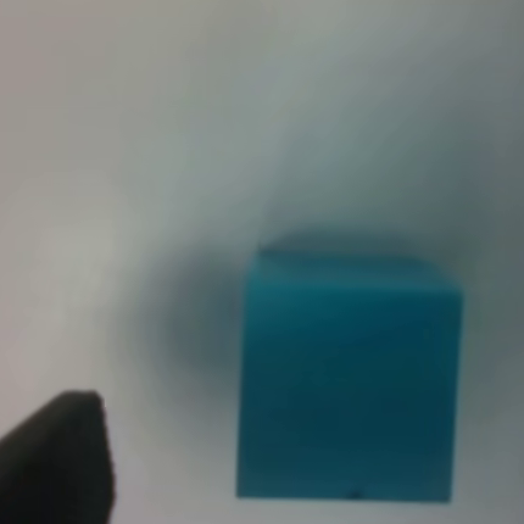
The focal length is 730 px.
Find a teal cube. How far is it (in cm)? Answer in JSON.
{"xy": [349, 377], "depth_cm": 12.4}
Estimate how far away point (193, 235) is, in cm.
14.6
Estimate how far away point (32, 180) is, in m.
0.144
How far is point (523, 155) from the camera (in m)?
0.148
